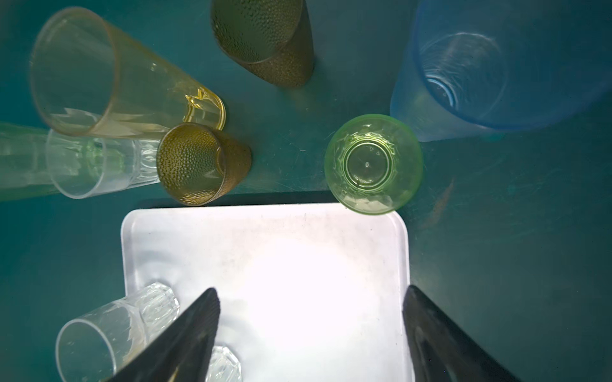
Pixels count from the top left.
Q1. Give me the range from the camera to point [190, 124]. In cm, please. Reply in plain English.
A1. The depth of point [190, 124] is 19.4 cm.

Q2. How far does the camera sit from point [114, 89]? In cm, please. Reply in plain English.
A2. The depth of point [114, 89] is 14.3 cm.

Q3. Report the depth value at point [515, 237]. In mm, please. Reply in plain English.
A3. The range from the camera to point [515, 237] is 215 mm.

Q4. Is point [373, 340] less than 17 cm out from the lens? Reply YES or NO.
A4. NO

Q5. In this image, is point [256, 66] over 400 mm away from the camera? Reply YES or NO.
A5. NO

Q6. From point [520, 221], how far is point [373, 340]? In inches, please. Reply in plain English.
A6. The vector from point [520, 221] to point [373, 340] has a length of 7.6 in.

